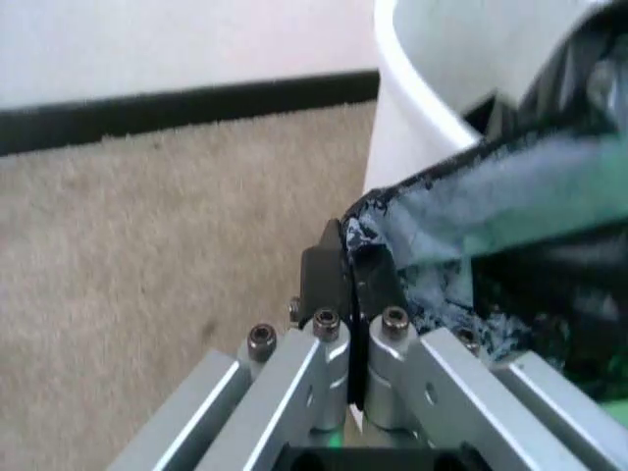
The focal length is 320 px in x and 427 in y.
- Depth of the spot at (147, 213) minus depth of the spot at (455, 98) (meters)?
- 0.155 m
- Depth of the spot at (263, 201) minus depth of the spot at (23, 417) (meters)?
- 0.189 m
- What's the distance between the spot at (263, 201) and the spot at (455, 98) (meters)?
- 0.284 m
